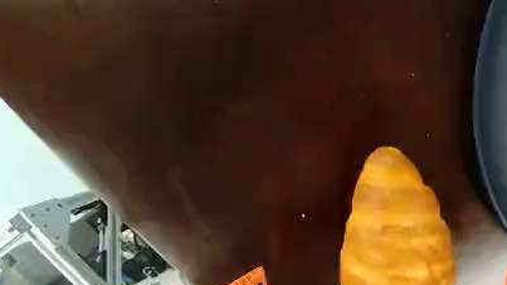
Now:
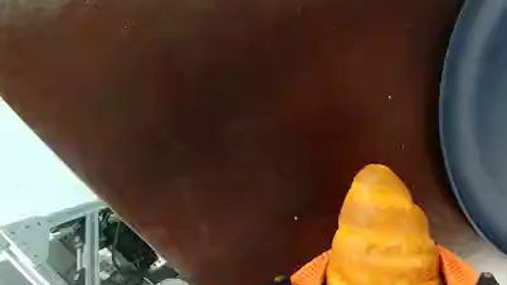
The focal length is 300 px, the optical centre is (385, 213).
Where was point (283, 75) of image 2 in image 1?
[288, 48]
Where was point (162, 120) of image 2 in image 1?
[153, 102]
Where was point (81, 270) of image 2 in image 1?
[102, 252]
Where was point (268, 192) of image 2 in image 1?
[272, 185]
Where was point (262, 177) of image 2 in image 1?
[265, 168]
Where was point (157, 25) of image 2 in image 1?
out of view
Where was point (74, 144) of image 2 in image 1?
[62, 129]
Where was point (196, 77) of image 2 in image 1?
[189, 52]
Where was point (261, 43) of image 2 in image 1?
[261, 9]
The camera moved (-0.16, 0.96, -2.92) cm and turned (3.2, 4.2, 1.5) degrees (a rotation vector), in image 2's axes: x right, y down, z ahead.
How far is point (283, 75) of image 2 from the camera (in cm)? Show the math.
In image 1: (288, 48)
Lens distortion: small
With the camera's turn undone = (288, 48) rotated by (-3.2, -4.2, -1.5) degrees = (262, 68)
Shift in x = 262 - 283 = -21 px
Pixels from centre = 262 - 385 = -123 px
Depth = (focal length * move right - pixels from centre * move ahead) / shift = (300 * (-0.16) - (-123) * (-2.92)) / (-21) = (-48 - 359.16) / (-21) = -407.16 / (-21) = 19.4 cm
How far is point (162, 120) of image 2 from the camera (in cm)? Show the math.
In image 1: (153, 102)
Lens distortion: small
With the camera's turn undone = (153, 102) rotated by (-3.2, -4.2, -1.5) degrees = (118, 121)
Shift in x = 118 - 162 = -44 px
Pixels from centre = 118 - 385 = -267 px
Depth = (focal length * move right - pixels from centre * move ahead) / shift = (300 * (-0.16) - (-267) * (-2.92)) / (-44) = (-48 - 779.64) / (-44) = -827.64 / (-44) = 18.8 cm
